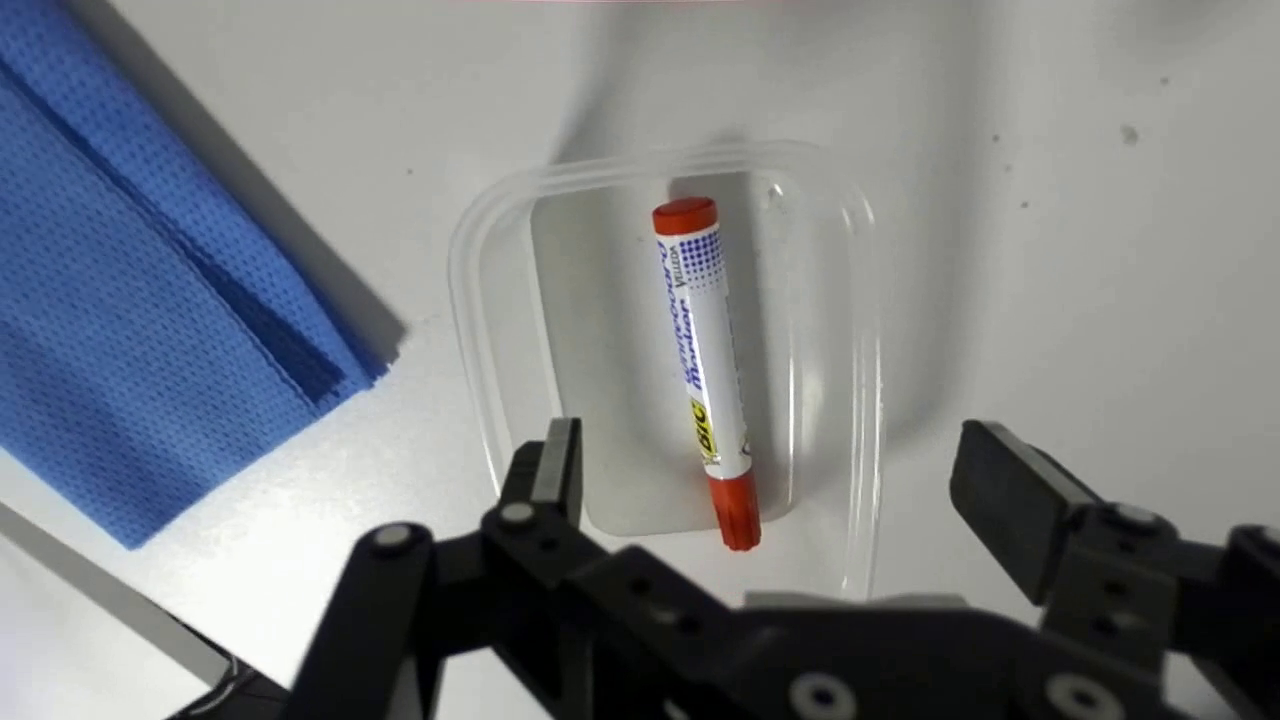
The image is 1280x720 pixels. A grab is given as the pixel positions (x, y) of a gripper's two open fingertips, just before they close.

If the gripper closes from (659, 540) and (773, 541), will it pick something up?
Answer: No

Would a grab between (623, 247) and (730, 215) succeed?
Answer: No

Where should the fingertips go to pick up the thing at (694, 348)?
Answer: [[657, 396], [768, 376]]

